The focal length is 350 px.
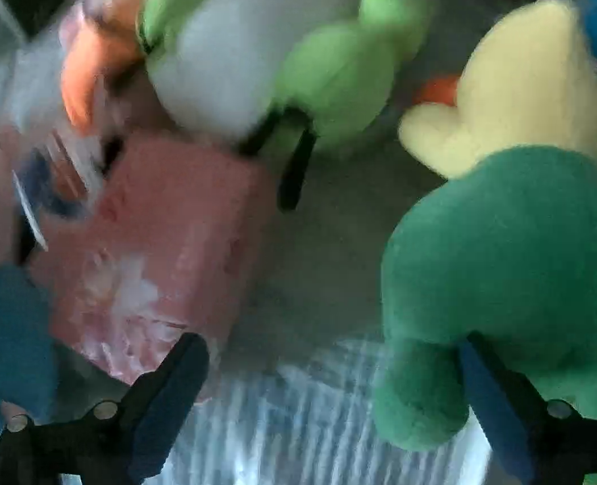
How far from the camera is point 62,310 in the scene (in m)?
0.147

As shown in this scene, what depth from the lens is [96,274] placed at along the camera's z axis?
149 millimetres

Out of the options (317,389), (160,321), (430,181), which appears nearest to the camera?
(160,321)

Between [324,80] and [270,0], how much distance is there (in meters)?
0.055

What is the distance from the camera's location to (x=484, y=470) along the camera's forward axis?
135mm

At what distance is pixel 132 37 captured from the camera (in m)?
0.172

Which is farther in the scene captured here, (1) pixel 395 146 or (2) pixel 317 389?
(1) pixel 395 146

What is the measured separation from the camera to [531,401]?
0.213ft

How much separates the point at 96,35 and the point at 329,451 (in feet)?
0.879

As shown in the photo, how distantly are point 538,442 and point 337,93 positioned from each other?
0.142 metres

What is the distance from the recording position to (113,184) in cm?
16.5

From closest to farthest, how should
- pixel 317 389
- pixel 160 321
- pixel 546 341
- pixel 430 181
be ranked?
pixel 546 341, pixel 160 321, pixel 317 389, pixel 430 181

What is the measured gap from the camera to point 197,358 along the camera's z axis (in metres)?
0.104

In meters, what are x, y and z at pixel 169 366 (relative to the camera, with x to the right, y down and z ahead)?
(-0.037, 0.035, 0.091)

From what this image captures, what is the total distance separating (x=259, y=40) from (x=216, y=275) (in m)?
0.106

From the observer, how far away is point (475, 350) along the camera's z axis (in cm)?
8.9

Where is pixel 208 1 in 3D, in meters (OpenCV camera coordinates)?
(-0.048, -0.118, 0.141)

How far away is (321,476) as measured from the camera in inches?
5.76

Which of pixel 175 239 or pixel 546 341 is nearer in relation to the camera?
pixel 546 341

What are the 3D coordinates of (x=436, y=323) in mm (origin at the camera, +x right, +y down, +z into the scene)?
(43, 26, 103)

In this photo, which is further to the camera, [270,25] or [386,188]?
[386,188]

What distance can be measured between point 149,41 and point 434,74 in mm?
188

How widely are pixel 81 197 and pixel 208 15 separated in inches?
5.01
